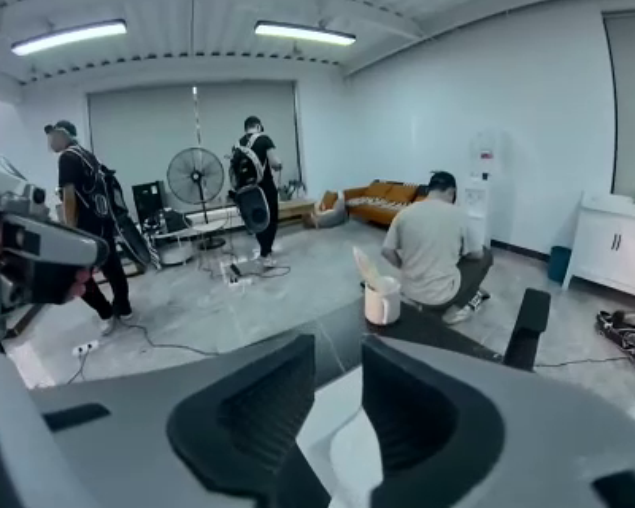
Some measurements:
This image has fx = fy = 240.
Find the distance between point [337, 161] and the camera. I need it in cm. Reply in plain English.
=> The camera is 452 cm from point [337, 161].
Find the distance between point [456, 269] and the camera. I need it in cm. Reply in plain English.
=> The camera is 131 cm from point [456, 269].
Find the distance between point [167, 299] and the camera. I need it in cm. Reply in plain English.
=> The camera is 221 cm from point [167, 299].
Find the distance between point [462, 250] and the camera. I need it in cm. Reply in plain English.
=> The camera is 127 cm from point [462, 250].
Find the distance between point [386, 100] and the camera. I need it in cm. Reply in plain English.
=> The camera is 335 cm from point [386, 100].
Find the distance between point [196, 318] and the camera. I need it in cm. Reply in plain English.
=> The camera is 192 cm from point [196, 318].
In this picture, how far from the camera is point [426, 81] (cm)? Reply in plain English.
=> It's about 260 cm away.
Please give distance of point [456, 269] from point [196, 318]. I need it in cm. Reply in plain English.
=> It comes to 199 cm.
